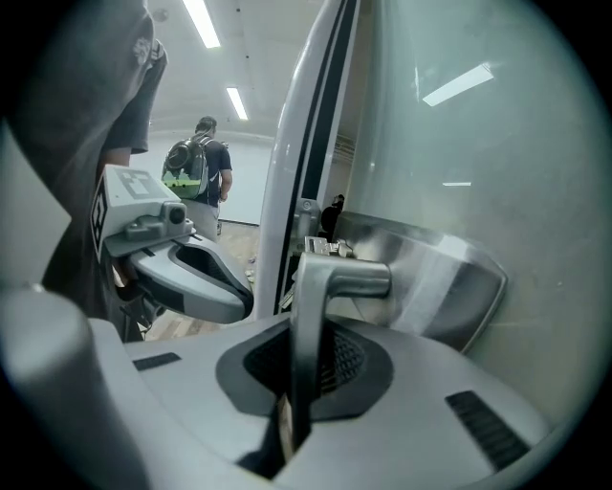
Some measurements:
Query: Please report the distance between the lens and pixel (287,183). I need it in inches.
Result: 7.4
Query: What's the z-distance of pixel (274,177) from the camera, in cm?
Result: 18.6
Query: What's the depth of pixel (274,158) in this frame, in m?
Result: 0.180
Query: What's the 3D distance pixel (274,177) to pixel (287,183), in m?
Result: 0.019
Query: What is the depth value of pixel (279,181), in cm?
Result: 18.7
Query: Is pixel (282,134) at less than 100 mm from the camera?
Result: no
